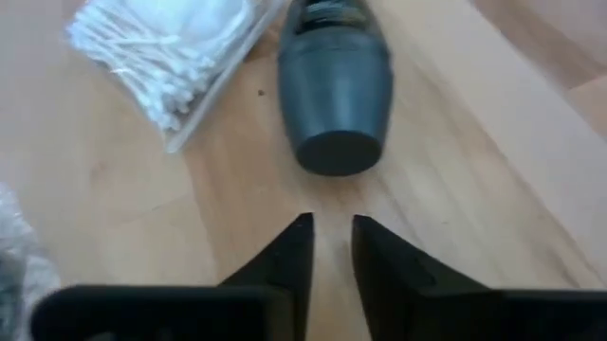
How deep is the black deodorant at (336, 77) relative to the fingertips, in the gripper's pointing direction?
1.2 centimeters along the approach axis.
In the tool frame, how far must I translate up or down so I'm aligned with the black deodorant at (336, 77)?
It's 4.9 centimeters up in the gripper's frame.
